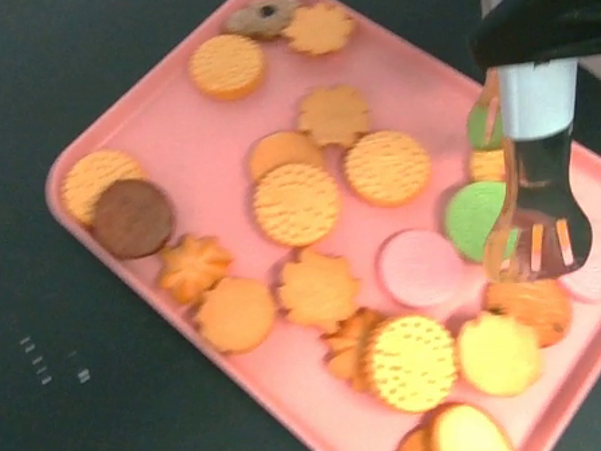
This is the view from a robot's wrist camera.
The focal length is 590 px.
<question>With the camera looking straight north, which compass direction, west or east, leads from the dark brown cookie near (132, 226) toward the pale pink cookie near (420, 263)?</question>
<answer>east</answer>
<question>To spot the dark brown cookie near (132, 226) near the beginning of an edge-to-edge sweep of the photo, should the sweep begin at the left or right edge?</question>
<answer>left</answer>
<question>Suppose the picture is shown in a mirror. Does the pale pink cookie near (420, 263) then appear on the left?</question>
<answer>yes</answer>
<question>Where, left or right, would the pink tray near (187, 134) be in a left-right mirrored copy of the picture?</question>
<answer>right</answer>
<question>After turning this image 90 degrees to the left, is the pink tray near (187, 134) in the bottom or top half?</question>
<answer>bottom</answer>
<question>After rotating the image 180 degrees, would the orange cookie near (385, 161) be shown lower than the pale pink cookie near (420, 263)?</question>
<answer>yes</answer>
